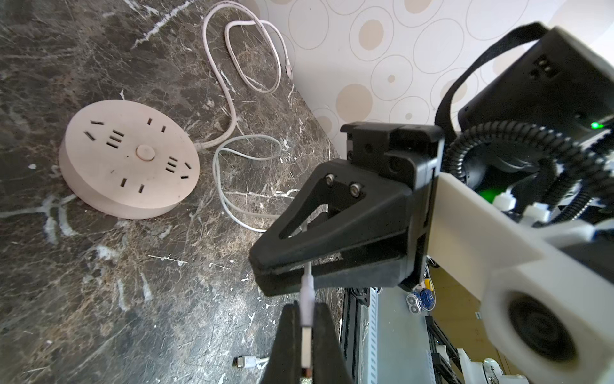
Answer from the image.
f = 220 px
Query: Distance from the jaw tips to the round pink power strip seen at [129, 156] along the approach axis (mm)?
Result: Approximately 115 millimetres
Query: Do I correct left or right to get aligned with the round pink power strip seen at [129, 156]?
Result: Left
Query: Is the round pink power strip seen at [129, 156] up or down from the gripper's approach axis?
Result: Up
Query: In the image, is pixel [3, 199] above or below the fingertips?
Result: Above
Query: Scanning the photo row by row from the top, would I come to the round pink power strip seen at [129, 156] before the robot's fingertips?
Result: Yes
